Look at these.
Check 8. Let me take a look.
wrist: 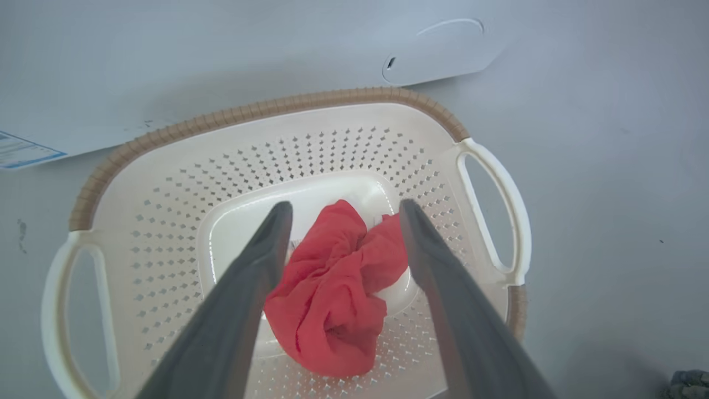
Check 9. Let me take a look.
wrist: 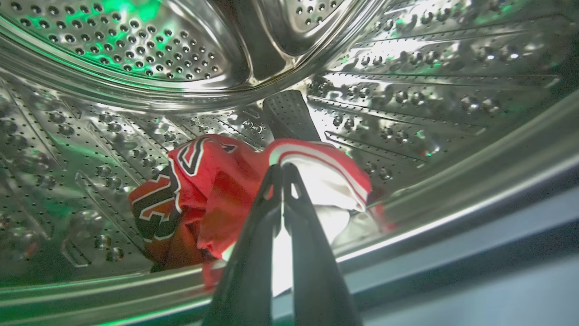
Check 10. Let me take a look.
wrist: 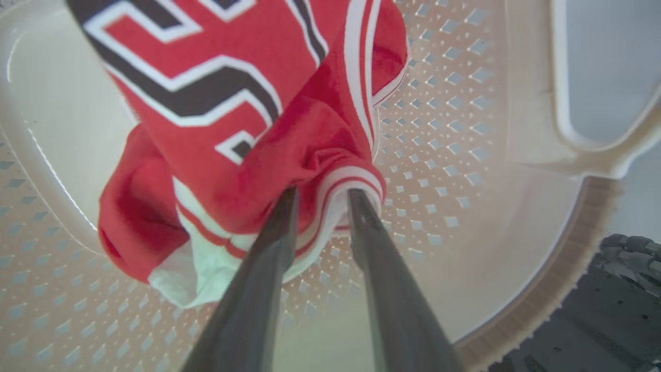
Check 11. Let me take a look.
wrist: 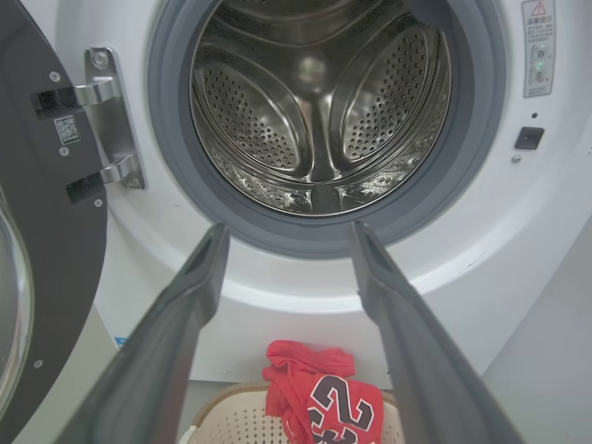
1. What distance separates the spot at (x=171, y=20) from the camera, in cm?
25.1 centimeters
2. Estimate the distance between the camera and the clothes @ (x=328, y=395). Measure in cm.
40.6 centimeters
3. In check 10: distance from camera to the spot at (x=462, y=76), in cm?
14.3 centimeters
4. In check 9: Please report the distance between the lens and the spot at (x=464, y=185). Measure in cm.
13.7 centimeters
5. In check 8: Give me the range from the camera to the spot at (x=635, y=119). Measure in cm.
41.7 centimeters
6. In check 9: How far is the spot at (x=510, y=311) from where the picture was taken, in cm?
9.7 centimeters
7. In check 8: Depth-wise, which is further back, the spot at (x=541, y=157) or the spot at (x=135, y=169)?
the spot at (x=541, y=157)
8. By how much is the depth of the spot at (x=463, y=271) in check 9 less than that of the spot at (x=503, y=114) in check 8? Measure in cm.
28.7 centimeters
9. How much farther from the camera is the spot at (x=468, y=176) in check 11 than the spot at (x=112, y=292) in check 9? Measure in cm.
20.6 centimeters
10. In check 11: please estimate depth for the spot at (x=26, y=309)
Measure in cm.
17.6 centimeters
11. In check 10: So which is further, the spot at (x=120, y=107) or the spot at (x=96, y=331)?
the spot at (x=120, y=107)
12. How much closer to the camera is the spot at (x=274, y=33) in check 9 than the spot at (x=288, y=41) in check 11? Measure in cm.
25.9 centimeters
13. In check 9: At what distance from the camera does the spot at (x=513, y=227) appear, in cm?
10.8 centimeters
